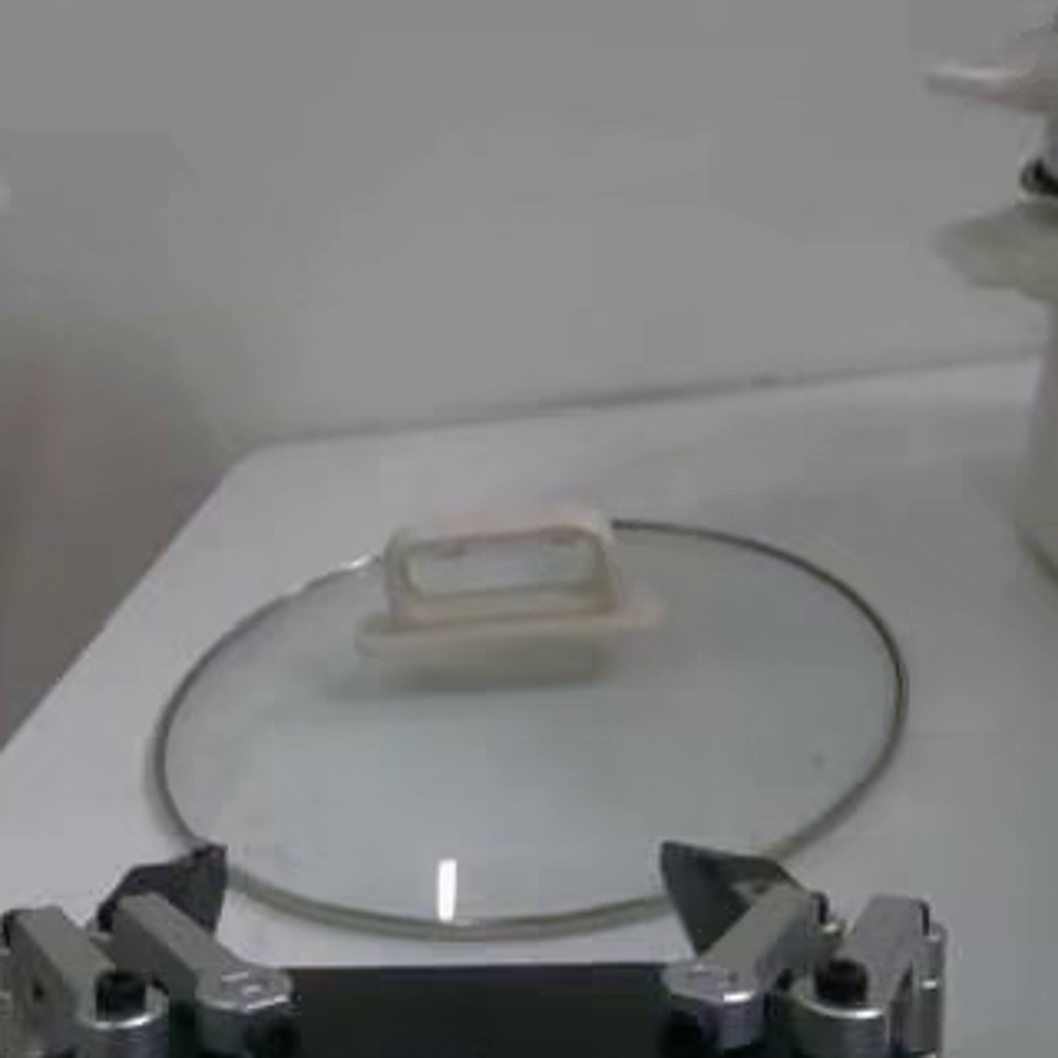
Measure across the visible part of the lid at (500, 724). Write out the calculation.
Physical size ≈ 27.4 cm
Opposite edges: (155, 761), (902, 682)
Size in the image = √((902 − 155)² + (761 − 682)²) = 751 px
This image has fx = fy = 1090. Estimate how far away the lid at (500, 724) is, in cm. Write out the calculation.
Depth = focal length × physical size / size in the image = 1090 × 27.4 / 751 = 39.8 cm
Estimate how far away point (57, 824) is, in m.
0.39
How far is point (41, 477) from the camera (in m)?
0.82
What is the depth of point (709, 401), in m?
0.70
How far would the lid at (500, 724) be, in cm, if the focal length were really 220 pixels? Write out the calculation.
Depth = focal length × physical size / size in the image = 220 × 27.4 / 751 = 8.0 cm
